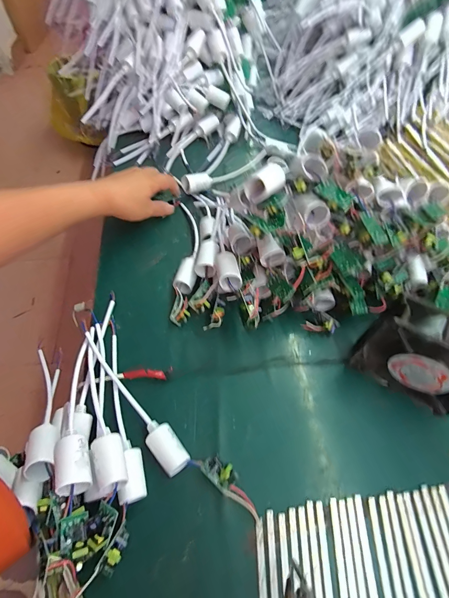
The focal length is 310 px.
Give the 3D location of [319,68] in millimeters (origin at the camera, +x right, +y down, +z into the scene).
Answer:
(202, -492, 670)

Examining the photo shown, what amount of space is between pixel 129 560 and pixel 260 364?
0.747 ft

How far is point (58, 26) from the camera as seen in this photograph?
68.2cm

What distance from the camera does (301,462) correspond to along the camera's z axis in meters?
0.329

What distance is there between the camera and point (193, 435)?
0.342m

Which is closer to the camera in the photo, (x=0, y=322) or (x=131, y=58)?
(x=131, y=58)

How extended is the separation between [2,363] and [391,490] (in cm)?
139.1

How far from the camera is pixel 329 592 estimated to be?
0.912 feet

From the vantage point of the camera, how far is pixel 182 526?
0.300 m

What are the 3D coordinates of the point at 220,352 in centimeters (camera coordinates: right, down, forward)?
(-0.5, 6.7, 39.6)

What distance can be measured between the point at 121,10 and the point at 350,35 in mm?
428

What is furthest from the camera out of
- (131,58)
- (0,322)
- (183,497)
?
(0,322)

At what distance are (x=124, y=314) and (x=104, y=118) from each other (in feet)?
1.670

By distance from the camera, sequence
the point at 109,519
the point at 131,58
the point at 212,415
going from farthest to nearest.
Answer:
the point at 131,58
the point at 212,415
the point at 109,519

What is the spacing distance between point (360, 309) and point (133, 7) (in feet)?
2.119

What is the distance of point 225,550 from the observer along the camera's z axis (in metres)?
0.291

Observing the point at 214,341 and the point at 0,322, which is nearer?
the point at 214,341

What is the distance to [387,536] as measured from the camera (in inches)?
12.01

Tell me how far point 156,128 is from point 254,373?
19.91 inches

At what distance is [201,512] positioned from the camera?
1.006 ft

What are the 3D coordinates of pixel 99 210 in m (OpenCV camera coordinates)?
(-0.167, -0.118, 0.420)

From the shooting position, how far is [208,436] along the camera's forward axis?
13.46 inches
